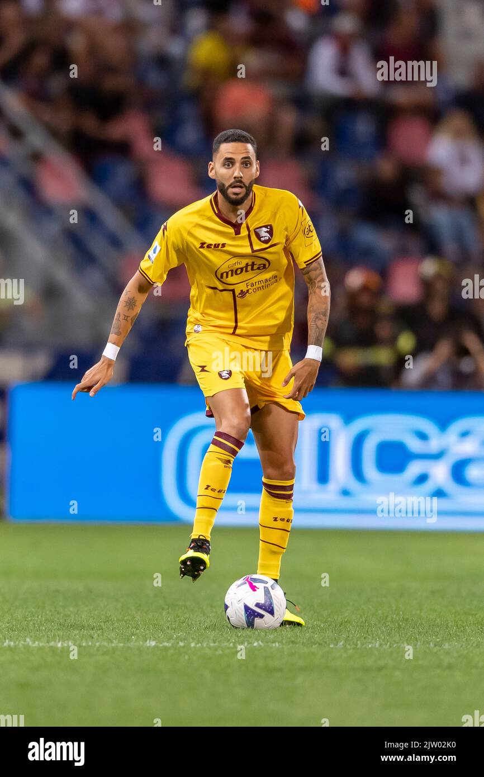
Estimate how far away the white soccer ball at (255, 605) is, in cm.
571.9
